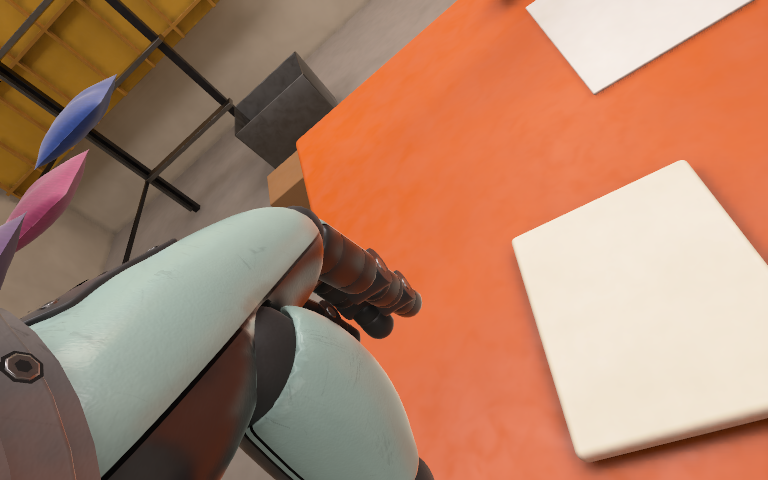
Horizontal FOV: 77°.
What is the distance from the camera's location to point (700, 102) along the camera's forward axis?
46.9 cm

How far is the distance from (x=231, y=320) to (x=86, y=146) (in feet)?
15.92

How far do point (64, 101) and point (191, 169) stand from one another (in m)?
1.07

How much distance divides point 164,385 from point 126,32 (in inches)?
163.44

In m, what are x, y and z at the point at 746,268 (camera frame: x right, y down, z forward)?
(0.259, 0.020, 0.346)

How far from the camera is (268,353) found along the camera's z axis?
0.279 ft

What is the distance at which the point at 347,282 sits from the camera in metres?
0.16

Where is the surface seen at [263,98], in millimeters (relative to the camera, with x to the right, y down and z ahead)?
(-793, -932, 3185)

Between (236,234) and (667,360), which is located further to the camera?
(667,360)

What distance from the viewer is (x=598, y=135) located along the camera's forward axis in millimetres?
524

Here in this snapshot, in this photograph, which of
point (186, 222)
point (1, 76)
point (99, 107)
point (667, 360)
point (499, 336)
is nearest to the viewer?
point (667, 360)

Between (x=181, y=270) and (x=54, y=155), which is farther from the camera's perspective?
(x=54, y=155)

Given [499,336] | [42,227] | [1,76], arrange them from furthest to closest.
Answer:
1. [1,76]
2. [42,227]
3. [499,336]

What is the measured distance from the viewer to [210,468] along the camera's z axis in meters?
0.07

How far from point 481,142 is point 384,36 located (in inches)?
119.46

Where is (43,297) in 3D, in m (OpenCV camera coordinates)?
(-2.545, 0.430, 3.616)

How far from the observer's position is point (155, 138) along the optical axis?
4245 mm

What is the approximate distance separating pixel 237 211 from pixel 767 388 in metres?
3.17

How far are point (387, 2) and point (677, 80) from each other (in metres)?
3.65

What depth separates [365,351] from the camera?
3.91 inches

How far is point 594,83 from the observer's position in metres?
0.57

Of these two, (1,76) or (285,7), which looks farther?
(285,7)

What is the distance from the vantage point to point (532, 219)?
51.4 centimetres
